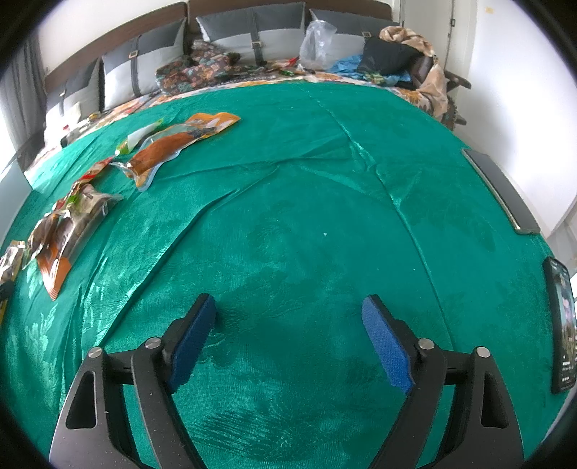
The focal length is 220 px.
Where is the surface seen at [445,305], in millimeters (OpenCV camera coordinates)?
(103, 43, 111)

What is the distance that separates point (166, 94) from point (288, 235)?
94.9cm

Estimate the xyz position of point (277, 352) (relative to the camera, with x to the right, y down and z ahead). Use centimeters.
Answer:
(-0.4, 5.8, 10.2)

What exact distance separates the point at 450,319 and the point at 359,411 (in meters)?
0.080

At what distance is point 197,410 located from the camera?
3.19 inches

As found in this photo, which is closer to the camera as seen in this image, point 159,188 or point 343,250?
point 343,250

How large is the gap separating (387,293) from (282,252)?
0.230ft

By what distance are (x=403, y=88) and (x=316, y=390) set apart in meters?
1.158

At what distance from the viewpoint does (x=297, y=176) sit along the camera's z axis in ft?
0.612

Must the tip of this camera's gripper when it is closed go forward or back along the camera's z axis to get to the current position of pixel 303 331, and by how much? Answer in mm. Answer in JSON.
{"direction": "back", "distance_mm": 20}

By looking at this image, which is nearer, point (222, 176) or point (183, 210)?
point (183, 210)

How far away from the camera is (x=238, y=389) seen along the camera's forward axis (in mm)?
90

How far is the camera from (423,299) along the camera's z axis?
11.5 cm

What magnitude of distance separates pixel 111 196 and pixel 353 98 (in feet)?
1.377

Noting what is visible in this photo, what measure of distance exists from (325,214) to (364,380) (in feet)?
0.368

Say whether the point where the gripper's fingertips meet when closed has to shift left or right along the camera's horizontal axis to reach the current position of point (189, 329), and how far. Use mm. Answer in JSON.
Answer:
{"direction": "left", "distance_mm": 41}

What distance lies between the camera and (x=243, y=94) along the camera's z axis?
363mm

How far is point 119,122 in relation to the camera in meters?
0.361

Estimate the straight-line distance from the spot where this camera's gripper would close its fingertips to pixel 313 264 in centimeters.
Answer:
2.7

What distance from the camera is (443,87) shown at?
0.654 m

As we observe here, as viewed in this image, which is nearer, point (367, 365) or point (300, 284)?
point (367, 365)

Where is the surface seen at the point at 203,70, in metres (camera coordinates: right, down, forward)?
(-0.340, -0.695, 0.680)

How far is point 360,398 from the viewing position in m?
0.085

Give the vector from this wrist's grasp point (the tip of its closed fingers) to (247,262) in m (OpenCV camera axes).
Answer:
(-0.025, -0.021, 0.006)

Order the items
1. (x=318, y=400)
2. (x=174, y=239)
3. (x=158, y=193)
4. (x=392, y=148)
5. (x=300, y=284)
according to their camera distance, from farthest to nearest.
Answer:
(x=392, y=148) > (x=158, y=193) > (x=174, y=239) > (x=300, y=284) > (x=318, y=400)

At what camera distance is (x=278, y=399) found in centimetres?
8.7

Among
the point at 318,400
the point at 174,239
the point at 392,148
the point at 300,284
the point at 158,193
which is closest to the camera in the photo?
the point at 318,400
